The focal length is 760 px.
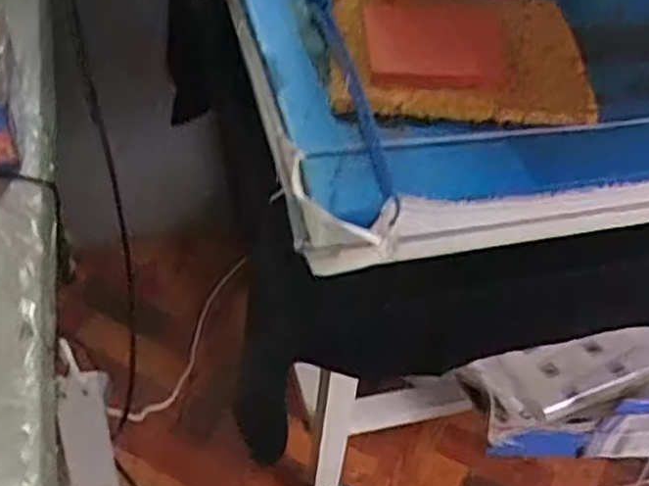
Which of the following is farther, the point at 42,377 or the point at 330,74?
the point at 42,377

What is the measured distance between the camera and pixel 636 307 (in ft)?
1.969

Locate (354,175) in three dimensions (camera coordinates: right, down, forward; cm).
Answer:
(1.8, -3.9, 44.1)

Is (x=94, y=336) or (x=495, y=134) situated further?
(x=94, y=336)

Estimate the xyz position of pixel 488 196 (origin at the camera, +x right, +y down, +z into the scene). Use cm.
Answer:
(9.7, -2.7, 44.5)

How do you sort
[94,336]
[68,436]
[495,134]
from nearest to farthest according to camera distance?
1. [495,134]
2. [68,436]
3. [94,336]

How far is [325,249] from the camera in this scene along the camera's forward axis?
0.441 metres

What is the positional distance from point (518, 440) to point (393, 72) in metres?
0.778

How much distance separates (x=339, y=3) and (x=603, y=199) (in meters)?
0.226

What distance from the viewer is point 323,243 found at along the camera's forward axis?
43.8 cm

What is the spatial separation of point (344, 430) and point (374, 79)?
33.73 inches

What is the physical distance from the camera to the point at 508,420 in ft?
3.640

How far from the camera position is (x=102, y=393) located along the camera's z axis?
697mm

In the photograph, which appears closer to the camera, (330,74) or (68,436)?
(330,74)

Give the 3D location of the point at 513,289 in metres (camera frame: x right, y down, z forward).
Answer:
(0.133, 0.033, 0.531)

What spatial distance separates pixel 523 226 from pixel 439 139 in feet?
0.249

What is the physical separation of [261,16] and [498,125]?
0.193 meters

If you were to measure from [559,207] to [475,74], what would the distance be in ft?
0.328

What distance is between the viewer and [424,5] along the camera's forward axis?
53.2cm

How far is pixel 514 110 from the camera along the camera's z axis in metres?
0.482

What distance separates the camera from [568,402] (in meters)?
1.100

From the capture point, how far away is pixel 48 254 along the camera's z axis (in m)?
0.682

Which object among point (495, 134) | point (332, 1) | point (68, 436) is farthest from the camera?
point (68, 436)
